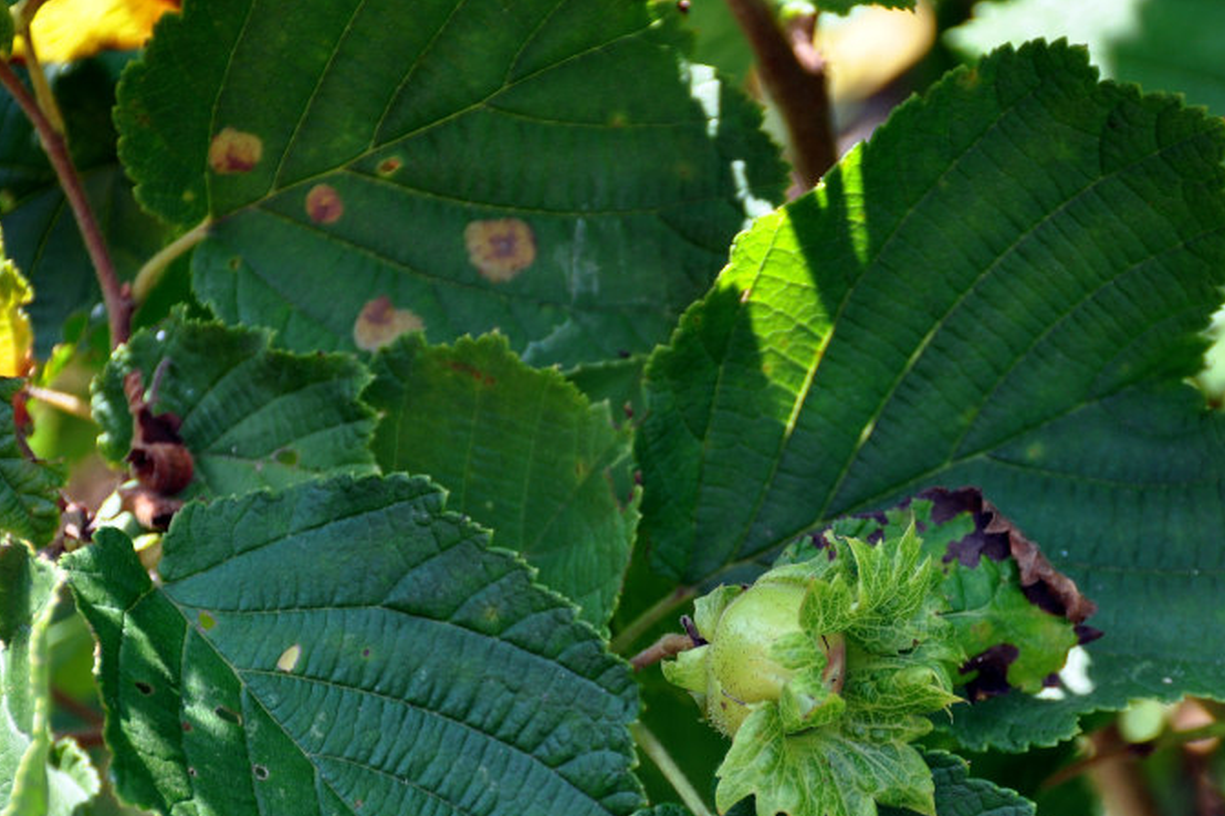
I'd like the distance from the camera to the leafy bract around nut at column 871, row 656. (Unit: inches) The depth of the leafy bract around nut at column 871, row 656 is 9.3 in.
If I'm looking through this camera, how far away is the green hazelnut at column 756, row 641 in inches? The green hazelnut at column 756, row 641 is at a depth of 9.2 in.
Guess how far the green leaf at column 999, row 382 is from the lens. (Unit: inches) The camera sees the green leaf at column 999, row 382 at a depth of 10.7 in.
